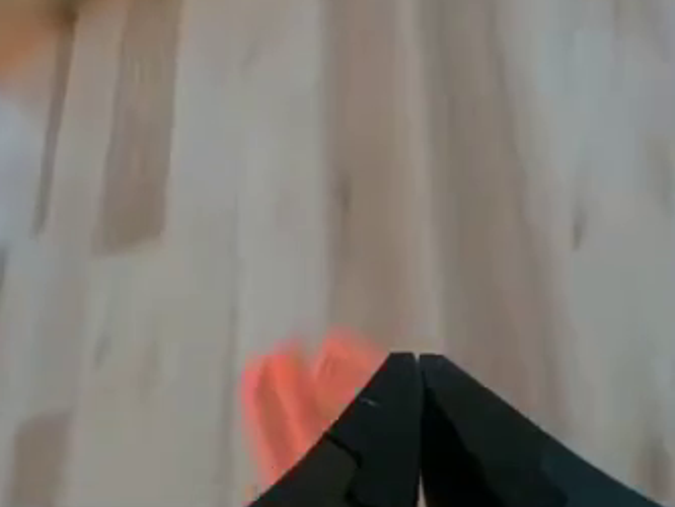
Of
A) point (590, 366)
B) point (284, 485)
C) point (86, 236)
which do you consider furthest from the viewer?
point (86, 236)

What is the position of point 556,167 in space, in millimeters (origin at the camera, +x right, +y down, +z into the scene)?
(73, -28, 216)

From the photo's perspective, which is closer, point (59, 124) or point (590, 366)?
point (590, 366)

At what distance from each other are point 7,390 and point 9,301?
5.0cm

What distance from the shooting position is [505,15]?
0.245 metres

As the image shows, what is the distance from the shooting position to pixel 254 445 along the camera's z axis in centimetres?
24.2

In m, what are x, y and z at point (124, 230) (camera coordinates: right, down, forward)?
(-0.103, -0.011, 0.321)

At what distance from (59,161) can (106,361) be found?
13.3cm

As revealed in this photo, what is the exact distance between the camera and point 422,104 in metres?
0.252

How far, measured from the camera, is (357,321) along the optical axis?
0.776 feet

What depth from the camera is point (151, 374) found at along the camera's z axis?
0.281 metres

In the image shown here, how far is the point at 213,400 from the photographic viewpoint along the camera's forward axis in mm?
259

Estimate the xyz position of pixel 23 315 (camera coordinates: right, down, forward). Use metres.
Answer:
(-0.162, 0.032, 0.342)

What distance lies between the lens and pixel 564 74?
0.739 ft

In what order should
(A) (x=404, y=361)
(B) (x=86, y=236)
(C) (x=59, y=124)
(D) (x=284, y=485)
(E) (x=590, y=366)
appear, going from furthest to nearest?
(C) (x=59, y=124), (B) (x=86, y=236), (E) (x=590, y=366), (A) (x=404, y=361), (D) (x=284, y=485)

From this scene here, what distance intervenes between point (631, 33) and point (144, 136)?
0.229 m

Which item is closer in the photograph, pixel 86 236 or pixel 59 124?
pixel 86 236

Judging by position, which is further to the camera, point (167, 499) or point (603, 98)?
point (167, 499)

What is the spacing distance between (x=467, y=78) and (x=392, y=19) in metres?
0.050

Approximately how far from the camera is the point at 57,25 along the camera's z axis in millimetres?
418

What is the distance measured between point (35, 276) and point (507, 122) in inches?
9.99

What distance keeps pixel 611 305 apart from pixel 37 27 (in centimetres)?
38.4

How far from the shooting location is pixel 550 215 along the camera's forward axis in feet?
0.693
